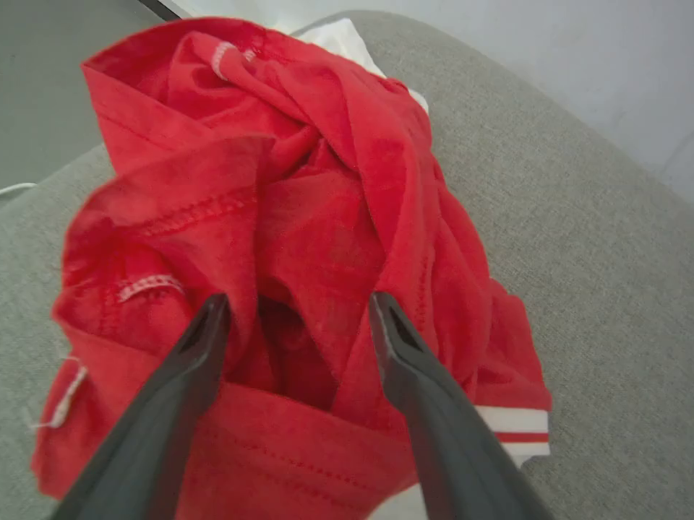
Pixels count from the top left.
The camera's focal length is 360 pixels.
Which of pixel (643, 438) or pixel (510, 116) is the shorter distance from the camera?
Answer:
pixel (643, 438)
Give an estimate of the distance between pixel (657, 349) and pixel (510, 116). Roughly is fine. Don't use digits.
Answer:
eighteen centimetres
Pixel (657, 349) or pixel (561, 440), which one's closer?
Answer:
pixel (561, 440)
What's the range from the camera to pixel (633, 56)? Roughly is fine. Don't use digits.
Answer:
thirty-one centimetres
